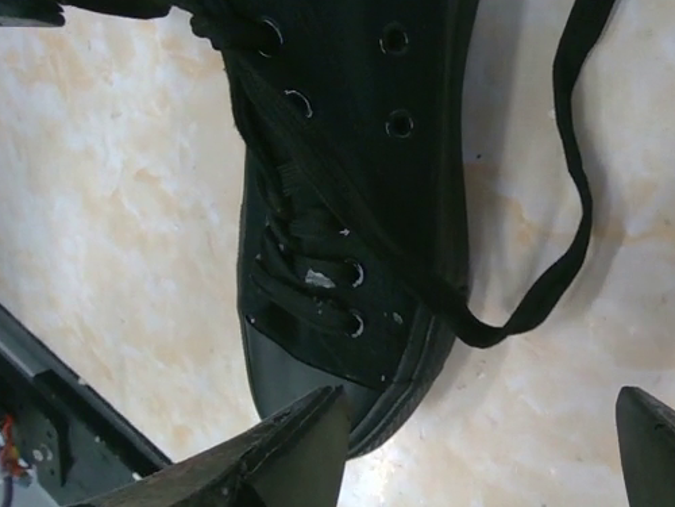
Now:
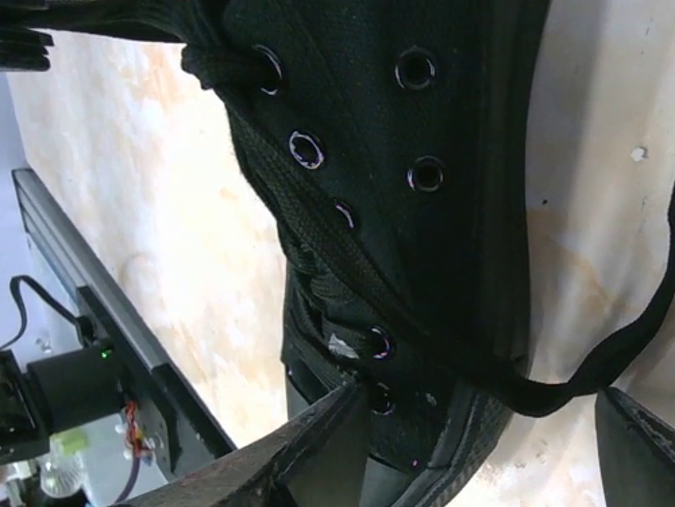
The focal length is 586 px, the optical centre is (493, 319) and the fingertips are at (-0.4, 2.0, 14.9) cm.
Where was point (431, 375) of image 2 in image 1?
[398, 296]
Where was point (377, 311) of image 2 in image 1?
[359, 236]
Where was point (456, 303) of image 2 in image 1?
[423, 233]
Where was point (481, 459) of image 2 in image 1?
[433, 377]
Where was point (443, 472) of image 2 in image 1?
[405, 387]
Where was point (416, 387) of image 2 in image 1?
[385, 308]
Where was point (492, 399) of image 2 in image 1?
[444, 323]
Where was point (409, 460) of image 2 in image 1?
[378, 376]
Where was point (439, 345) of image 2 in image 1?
[413, 266]
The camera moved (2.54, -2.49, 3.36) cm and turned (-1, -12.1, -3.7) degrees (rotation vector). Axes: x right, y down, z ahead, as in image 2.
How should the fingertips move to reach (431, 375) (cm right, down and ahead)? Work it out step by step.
Same point in image 1: (398, 296)
Lens distortion: small
Without the rotation = (398, 296) rotated by (1, 12.1, 3.7) degrees = (524, 284)
Disparity in x = 524 − 431 = 93 px
Pixels from centre = 524 − 493 = 31 px
Depth = (focal length × move right − pixels from centre × move ahead) / disparity = (586 × 2.54 − 31 × 3.36) / 93 = (1488.44 − 104.16) / 93 = 1384.28 / 93 = 14.9 cm
Right of the camera = (x − centre x) × depth / focal length = (431 − 493) × 14.9 / 586 = -1.6 cm
Down from the camera = (y − centre y) × depth / focal length = (375 − 319) × 14.9 / 586 = 1.4 cm
From the fingertips = (right, down, depth) − fingertips = (-1.6, 1.4, 14.9) − (-0.4, 2.0, 14.9) = (-1.2, -0.6, 0.0) cm
If I closed now, would that point be between the fingertips? yes
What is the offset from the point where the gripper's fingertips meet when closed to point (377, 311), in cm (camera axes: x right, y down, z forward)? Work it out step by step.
Same point in image 1: (359, 236)
Lens distortion: small
Without the rotation = (359, 236) rotated by (1, 12.1, 3.7) degrees = (491, 223)
Disparity in x = 491 − 377 = 114 px
Pixels from centre = 491 − 493 = -2 px
Depth = (focal length × move right − pixels from centre × move ahead) / disparity = (586 × 2.54 − (-2) × 3.36) / 114 = (1488.44 − (-6.72)) / 114 = 1495.16 / 114 = 13.1 cm
Right of the camera = (x − centre x) × depth / focal length = (377 − 493) × 13.1 / 586 = -2.6 cm
Down from the camera = (y − centre y) × depth / focal length = (311 − 319) × 13.1 / 586 = -0.2 cm
From the fingertips = (right, down, depth) − fingertips = (-2.6, -0.2, 13.1) − (-0.4, 2.0, 14.9) = (-2.2, -2.2, -1.8) cm
If I closed now, would that point be between the fingertips? no
